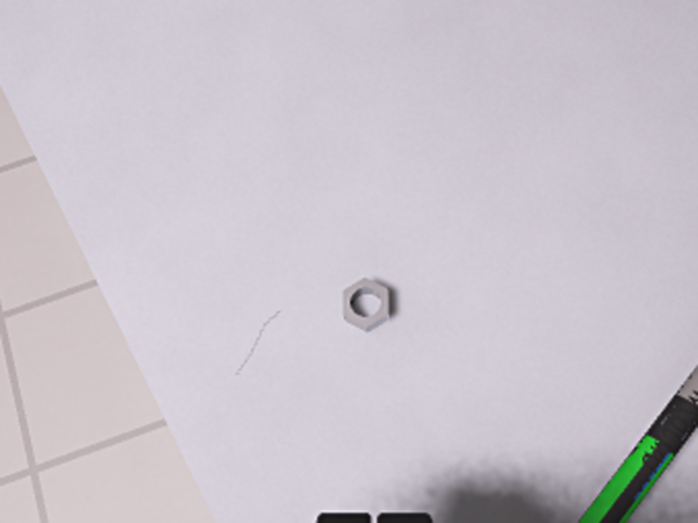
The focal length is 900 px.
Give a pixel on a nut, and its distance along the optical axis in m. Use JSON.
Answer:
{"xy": [355, 295], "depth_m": 0.195}

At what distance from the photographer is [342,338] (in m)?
0.195

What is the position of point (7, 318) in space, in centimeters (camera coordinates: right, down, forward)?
(-7.7, 1.3, 20.6)

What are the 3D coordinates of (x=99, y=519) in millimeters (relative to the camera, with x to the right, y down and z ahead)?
(-52, 54, 190)

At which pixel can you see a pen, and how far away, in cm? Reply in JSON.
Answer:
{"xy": [645, 464], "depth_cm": 17.5}

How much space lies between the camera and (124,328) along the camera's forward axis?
200 mm

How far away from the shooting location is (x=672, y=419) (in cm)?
17.8

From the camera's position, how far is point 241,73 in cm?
21.8

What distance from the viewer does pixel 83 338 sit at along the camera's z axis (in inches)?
7.99

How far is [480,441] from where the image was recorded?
0.610 feet

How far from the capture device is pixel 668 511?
0.179 meters

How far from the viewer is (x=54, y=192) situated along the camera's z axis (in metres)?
0.212
